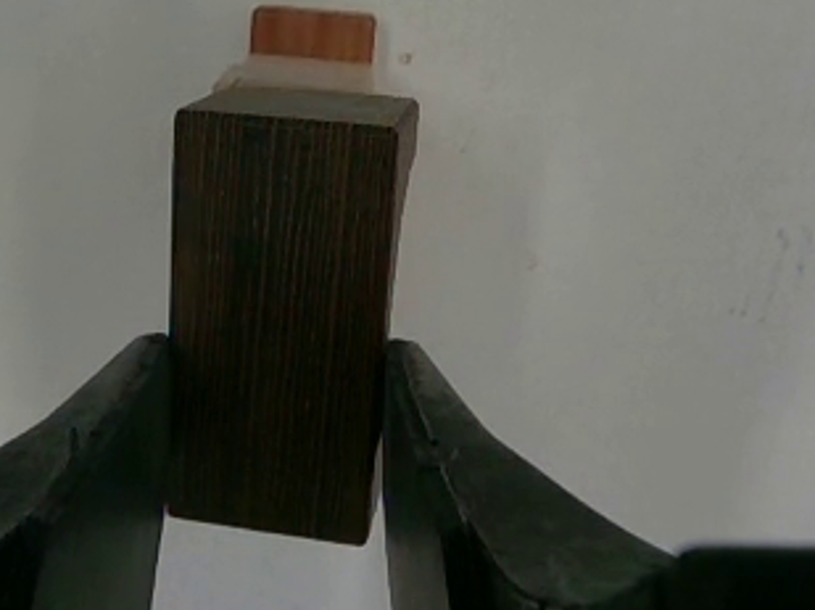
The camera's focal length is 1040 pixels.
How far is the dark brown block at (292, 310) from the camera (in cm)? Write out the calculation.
Real size ≈ 2.9 cm
Opposite edges: (173, 298), (385, 321)
Size in the image = √((385 - 173)² + (321 - 298)²) = 213 px
Depth = focal length · real size / size in the image = 1040 · 2.9 / 213 = 14.2 cm
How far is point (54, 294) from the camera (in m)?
0.284
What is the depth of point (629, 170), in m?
0.269
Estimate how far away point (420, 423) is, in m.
0.107
